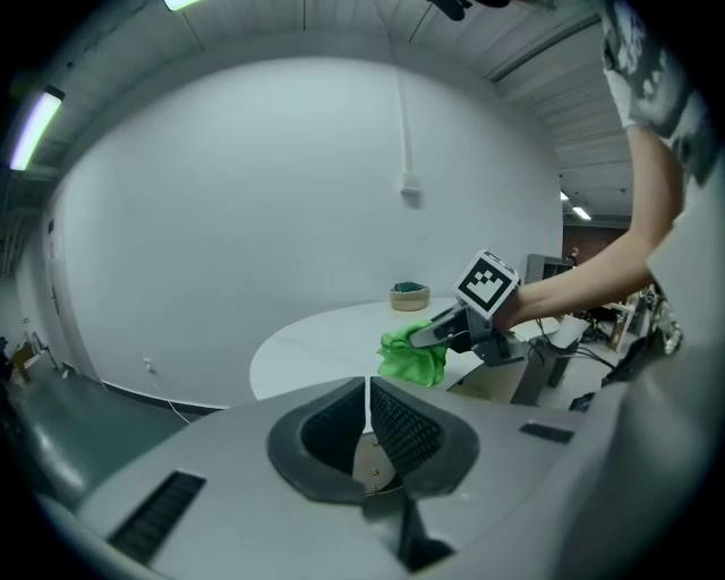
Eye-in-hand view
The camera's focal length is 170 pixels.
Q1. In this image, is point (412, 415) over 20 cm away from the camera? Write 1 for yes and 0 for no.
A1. 0

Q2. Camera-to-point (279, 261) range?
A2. 71.0 cm

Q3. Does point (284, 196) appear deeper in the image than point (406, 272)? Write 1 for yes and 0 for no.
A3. 0

